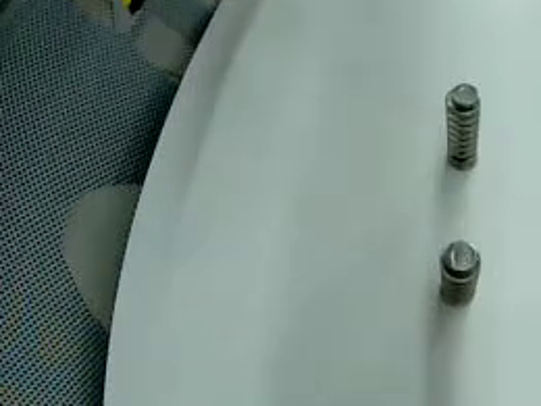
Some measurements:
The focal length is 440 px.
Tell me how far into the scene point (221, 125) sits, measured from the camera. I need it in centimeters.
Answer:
Estimated at 29.2 cm.
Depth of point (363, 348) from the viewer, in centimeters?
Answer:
Looks like 20.2 cm.
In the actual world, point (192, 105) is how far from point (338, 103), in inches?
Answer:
Approximately 4.3 in.
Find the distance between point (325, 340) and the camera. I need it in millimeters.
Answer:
211 mm, roughly.
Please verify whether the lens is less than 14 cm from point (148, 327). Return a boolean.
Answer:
False
